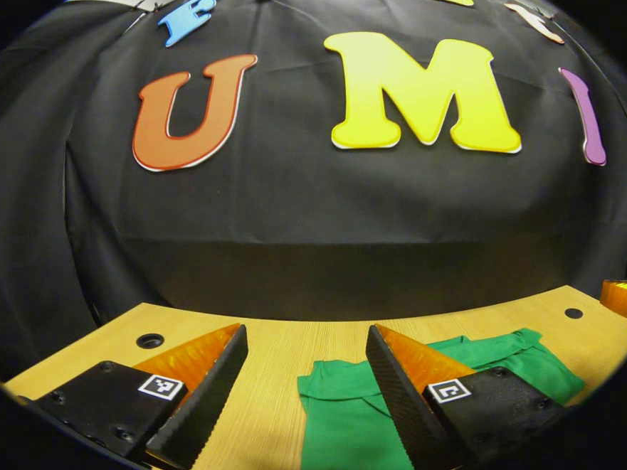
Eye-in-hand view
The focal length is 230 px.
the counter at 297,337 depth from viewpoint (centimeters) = 38.7
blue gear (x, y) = can't see any blue gear
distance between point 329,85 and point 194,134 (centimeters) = 27.4
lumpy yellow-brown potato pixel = not in the image
